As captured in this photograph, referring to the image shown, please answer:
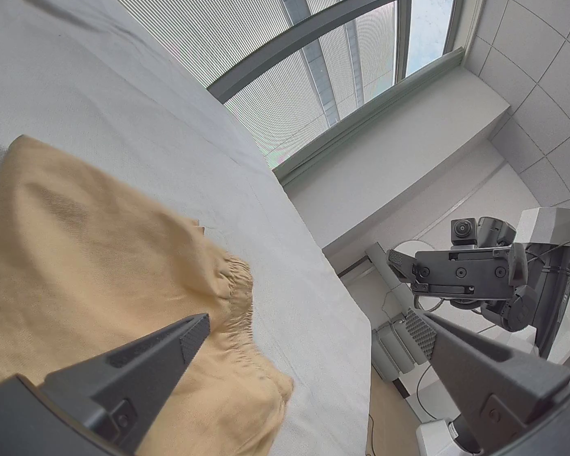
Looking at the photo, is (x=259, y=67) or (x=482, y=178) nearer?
(x=259, y=67)

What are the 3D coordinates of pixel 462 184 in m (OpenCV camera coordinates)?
(2.242, -0.513, 2.086)

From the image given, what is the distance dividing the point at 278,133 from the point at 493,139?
115.25 inches

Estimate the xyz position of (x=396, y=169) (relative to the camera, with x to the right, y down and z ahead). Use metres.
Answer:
(1.047, -0.545, 1.765)

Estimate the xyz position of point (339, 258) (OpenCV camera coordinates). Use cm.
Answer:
(67.2, 38.6, 255.2)

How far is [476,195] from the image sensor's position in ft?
6.60

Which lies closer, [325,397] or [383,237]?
[325,397]

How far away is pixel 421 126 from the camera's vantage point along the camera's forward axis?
1682 millimetres

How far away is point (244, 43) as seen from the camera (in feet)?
3.14

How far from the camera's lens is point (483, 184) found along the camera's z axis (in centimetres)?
197.6

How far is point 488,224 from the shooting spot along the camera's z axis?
20.6 cm

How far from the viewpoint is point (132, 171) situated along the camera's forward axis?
22.2cm

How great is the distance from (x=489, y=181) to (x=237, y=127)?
9.931ft

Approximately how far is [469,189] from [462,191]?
0.11 meters

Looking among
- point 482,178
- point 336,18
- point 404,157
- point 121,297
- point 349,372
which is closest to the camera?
point 121,297

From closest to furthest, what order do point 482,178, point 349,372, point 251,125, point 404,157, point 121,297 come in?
point 121,297
point 349,372
point 251,125
point 404,157
point 482,178

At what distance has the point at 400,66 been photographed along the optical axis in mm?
1590

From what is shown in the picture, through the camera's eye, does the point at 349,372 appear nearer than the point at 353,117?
Yes

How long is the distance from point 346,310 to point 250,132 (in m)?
1.42

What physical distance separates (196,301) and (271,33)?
146.4 cm

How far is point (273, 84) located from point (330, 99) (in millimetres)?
602

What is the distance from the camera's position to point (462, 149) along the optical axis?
65.30 inches

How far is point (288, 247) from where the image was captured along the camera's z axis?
0.60 m
